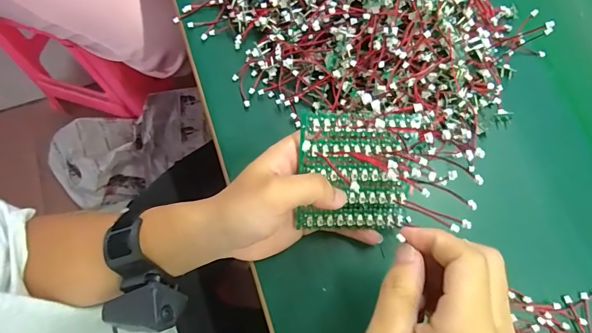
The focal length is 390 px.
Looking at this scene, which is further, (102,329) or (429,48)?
(102,329)

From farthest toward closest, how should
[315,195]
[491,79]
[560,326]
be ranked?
[491,79]
[560,326]
[315,195]

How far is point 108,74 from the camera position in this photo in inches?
34.39

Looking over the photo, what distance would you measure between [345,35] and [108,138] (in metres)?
0.909

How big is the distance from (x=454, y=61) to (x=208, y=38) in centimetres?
21.9

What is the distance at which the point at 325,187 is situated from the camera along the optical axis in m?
0.259

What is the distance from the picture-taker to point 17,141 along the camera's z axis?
116.7 centimetres

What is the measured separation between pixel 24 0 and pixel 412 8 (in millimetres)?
538

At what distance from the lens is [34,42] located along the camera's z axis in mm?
1023

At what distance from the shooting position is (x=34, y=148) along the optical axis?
1164 millimetres

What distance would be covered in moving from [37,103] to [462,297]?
4.368 feet

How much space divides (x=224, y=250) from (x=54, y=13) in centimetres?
48.8

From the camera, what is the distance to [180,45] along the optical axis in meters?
0.577

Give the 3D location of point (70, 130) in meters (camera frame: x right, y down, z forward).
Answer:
(-0.595, -0.094, 1.031)

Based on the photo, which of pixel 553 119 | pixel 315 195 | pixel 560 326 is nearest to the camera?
pixel 315 195

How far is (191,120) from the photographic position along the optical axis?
3.217 feet

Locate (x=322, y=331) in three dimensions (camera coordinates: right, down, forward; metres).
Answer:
(0.020, 0.125, 0.295)

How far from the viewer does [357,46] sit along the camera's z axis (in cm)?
31.6

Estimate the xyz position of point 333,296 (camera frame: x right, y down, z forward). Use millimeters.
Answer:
(29, 101, 302)

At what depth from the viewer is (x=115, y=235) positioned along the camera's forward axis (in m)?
0.299

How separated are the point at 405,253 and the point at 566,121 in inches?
21.73

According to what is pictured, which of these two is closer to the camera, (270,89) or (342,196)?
(342,196)

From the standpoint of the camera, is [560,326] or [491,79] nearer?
[560,326]
